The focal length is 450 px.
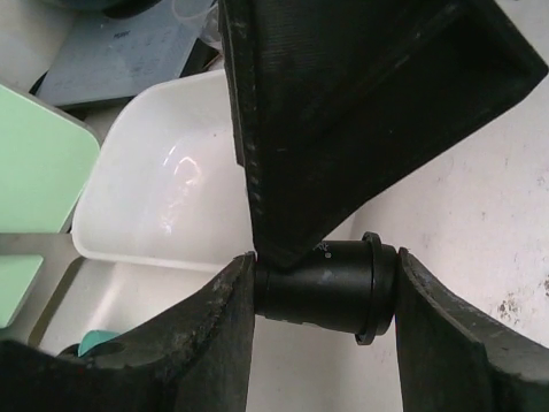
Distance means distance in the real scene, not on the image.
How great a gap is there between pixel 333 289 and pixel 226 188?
26.8 centimetres

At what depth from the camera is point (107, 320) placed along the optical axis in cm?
40.8

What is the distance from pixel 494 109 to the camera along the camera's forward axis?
0.091 meters

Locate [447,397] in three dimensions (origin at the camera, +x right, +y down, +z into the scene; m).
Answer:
(0.033, 0.036, 0.082)

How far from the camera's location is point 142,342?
82mm

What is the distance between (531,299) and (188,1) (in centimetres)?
37.9

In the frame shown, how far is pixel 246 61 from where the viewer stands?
0.292 feet

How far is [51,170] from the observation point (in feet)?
1.365

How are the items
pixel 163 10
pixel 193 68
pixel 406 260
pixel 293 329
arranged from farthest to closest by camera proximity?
pixel 163 10 → pixel 193 68 → pixel 293 329 → pixel 406 260

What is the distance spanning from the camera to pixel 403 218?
0.290 metres

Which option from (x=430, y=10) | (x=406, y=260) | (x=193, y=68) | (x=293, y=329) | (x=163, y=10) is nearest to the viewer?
(x=430, y=10)

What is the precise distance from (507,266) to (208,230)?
23.2 centimetres

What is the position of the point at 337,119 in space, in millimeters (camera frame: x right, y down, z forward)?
(14, -19, 100)

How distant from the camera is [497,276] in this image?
24.2cm

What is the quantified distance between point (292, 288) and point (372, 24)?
0.078 meters

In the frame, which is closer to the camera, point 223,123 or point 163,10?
point 223,123

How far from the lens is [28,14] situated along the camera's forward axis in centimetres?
59.9

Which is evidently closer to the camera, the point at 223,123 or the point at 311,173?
the point at 311,173

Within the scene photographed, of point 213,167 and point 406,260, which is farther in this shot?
point 213,167

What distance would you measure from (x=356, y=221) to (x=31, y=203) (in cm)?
29.0

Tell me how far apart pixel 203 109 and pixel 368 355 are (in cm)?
25.8

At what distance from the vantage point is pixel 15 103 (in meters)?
0.408

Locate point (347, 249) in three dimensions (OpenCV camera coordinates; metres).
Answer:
(0.023, 0.014, 0.141)
